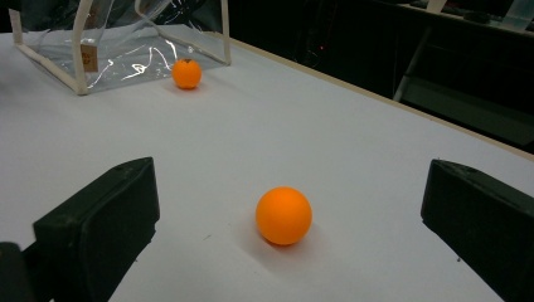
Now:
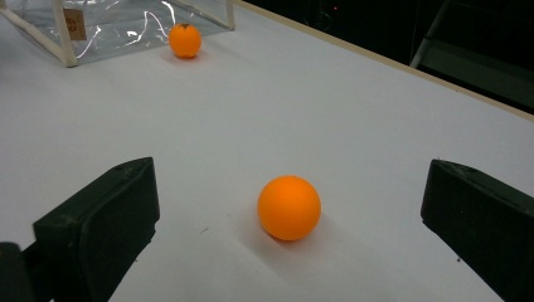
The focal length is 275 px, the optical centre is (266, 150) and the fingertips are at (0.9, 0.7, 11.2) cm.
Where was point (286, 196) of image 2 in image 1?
[282, 204]
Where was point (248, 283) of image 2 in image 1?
[248, 283]
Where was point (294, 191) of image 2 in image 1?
[288, 200]
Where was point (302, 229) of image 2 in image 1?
[296, 234]
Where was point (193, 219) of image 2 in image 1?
[195, 227]
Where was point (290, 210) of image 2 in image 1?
[285, 215]
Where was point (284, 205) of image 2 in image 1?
[280, 213]
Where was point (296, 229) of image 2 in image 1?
[291, 234]
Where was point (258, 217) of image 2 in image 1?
[256, 224]
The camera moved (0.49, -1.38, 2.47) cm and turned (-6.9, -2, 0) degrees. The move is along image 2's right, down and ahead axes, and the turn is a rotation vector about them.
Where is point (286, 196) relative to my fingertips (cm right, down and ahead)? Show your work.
Match in image 1: (282, 204)
Lens distortion: small
With the camera's turn undone = (282, 204) rotated by (6.9, 2, 0) degrees = (291, 170)
Disparity in y = 170 - 196 = -26 px
Pixels from centre = 170 - 150 = 20 px
Depth = (focal length * move down - pixels from centre * move ahead) / disparity = (275 * (-1.38) - 20 * 2.47) / (-26) = (-379.5 - 49.4) / (-26) = -428.9 / (-26) = 16.5 cm
Right of the camera = (x - centre x) * depth / focal length = (286 - 266) * 16.5 / 275 = 1.2 cm
Down from the camera = (y - centre y) * depth / focal length = (196 - 150) * 16.5 / 275 = 2.8 cm
Offset = (right, down, depth) - fingertips = (1.2, 2.8, 16.5) - (0.9, 0.7, 11.2) = (0.3, 2.1, 5.3) cm
Would closing now pinch that exact spot? no
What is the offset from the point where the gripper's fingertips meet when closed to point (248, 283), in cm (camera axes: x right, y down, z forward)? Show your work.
Match in image 1: (248, 283)
Lens distortion: small
With the camera's turn undone = (248, 283) rotated by (6.9, 2, 0) degrees = (258, 244)
Disparity in y = 244 - 283 = -39 px
Pixels from centre = 244 - 150 = 94 px
Depth = (focal length * move down - pixels from centre * move ahead) / disparity = (275 * (-1.38) - 94 * 2.47) / (-39) = (-379.5 - 232.18) / (-39) = -611.68 / (-39) = 15.7 cm
Right of the camera = (x - centre x) * depth / focal length = (248 - 266) * 15.7 / 275 = -1.0 cm
Down from the camera = (y - centre y) * depth / focal length = (283 - 150) * 15.7 / 275 = 7.6 cm
Offset = (right, down, depth) - fingertips = (-1.0, 7.6, 15.7) - (0.9, 0.7, 11.2) = (-1.9, 6.9, 4.5) cm
Would closing now pinch that exact spot? no
